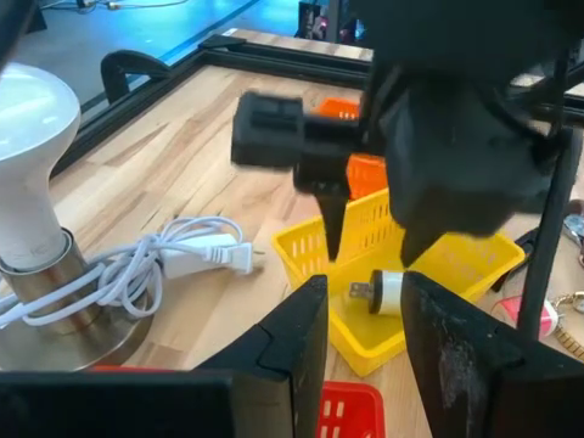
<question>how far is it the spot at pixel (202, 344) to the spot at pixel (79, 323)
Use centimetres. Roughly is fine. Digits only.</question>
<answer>8</answer>
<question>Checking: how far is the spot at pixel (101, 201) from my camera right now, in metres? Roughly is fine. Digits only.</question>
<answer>0.40</answer>
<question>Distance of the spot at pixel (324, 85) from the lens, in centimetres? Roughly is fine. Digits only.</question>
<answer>62</answer>
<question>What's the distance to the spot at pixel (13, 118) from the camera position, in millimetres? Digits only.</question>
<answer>183</answer>
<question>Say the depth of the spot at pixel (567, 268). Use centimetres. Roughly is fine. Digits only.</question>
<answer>33</answer>
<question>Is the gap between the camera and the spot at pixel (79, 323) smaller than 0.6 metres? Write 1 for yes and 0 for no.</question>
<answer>1</answer>
